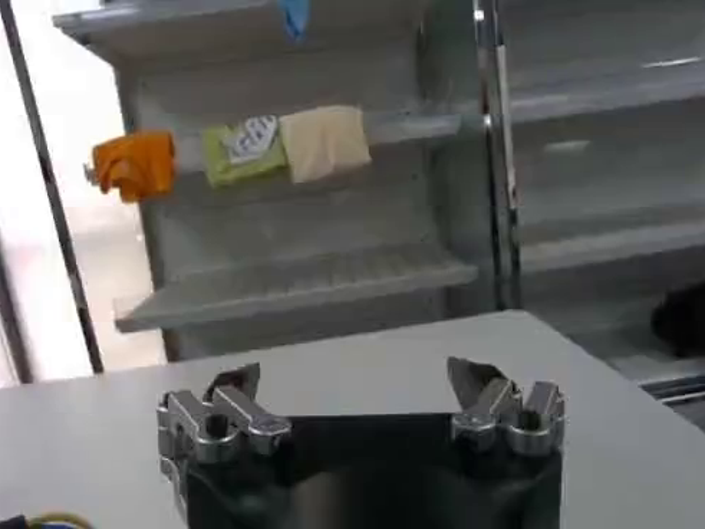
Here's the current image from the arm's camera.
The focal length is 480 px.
Please tell me the depth of the point at (x=580, y=338) as seen from the camera. Reply in plain English.

The point at (x=580, y=338) is at a depth of 1.56 metres.

which one is more distant the point at (x=132, y=490) or the point at (x=204, y=331)
Reply in plain English.

Given the point at (x=132, y=490) and the point at (x=204, y=331), the farther one from the lens is the point at (x=204, y=331).

In this picture, how far from the camera is the point at (x=95, y=68)? Reply in plain English.

The point at (x=95, y=68) appears at a camera distance of 1.60 metres.

What is the depth value of the point at (x=195, y=236)? Reply in plain English.

The point at (x=195, y=236) sits 1.51 metres from the camera.

